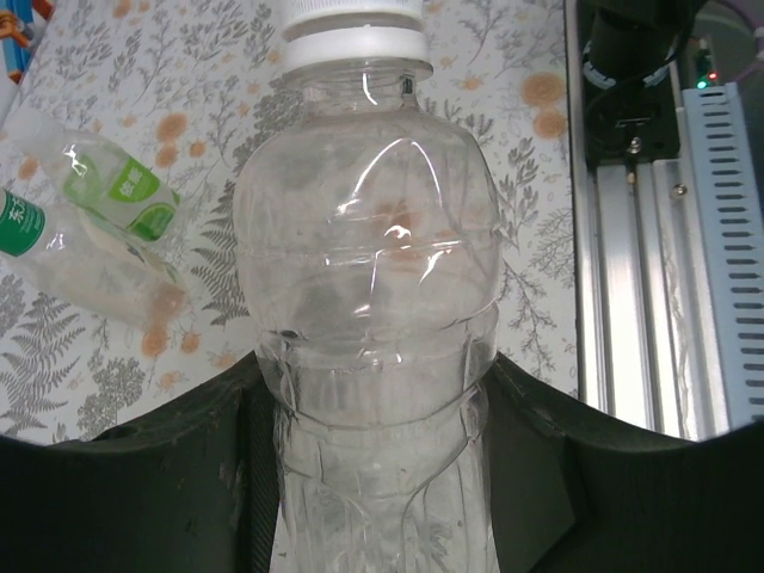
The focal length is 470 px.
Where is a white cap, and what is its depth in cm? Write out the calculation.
Position in the image: (32, 130)
Edges: (25, 153), (45, 113)
Span in pixels = sqrt((45 - 25)^2 + (153 - 113)^2) = 45 px
Physical span: about 3.3 cm
Depth = focal length * physical span / span in pixels = 470 * 3.3 / 45 = 34.5 cm
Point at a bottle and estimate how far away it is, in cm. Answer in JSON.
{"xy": [367, 208], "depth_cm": 8.6}
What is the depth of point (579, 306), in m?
0.356
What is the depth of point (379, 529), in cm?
9.5
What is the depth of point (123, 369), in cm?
43.6
